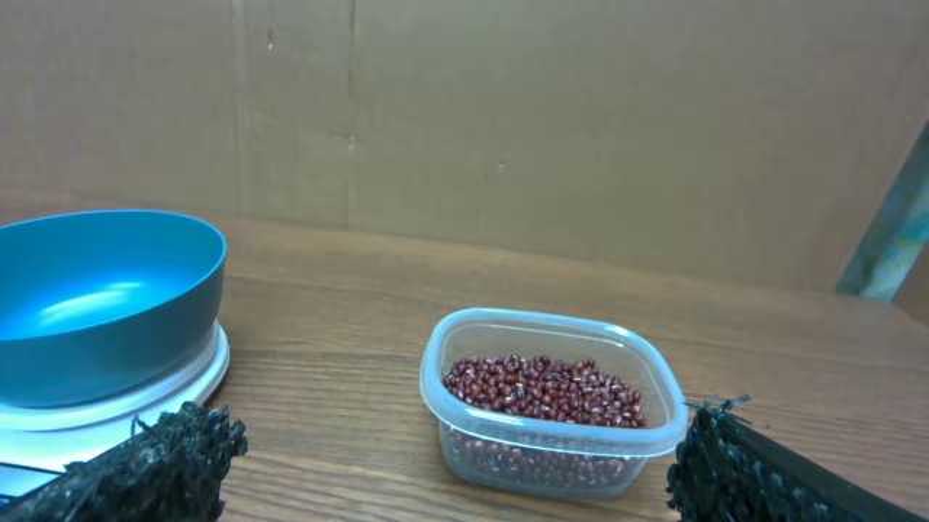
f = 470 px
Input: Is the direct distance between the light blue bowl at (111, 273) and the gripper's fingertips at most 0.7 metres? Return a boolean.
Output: True
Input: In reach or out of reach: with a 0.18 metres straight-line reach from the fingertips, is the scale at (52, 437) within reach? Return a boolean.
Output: False
